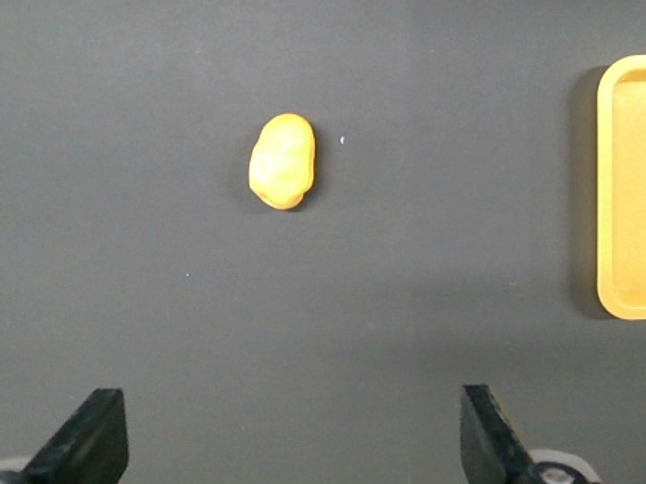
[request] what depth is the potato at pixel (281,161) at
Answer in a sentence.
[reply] By my estimate, the potato at pixel (281,161) is 0.539 m from the camera.
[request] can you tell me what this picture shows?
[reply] a smooth, lumpy yellow-orange object sits on a plain grey surface, with part of a yellow tray on the right and two black gripper fingers at the bottom.
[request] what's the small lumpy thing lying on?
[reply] on a flat grey surface
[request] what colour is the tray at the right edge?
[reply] the tray is yellow.
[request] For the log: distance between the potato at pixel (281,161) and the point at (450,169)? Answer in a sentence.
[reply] The distance of the potato at pixel (281,161) from the point at (450,169) is about 0.176 m.
